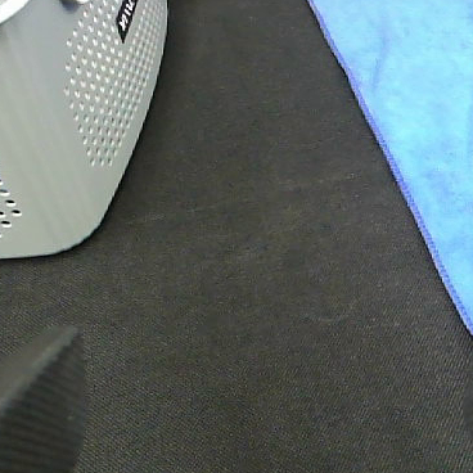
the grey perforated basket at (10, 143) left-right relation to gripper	Left
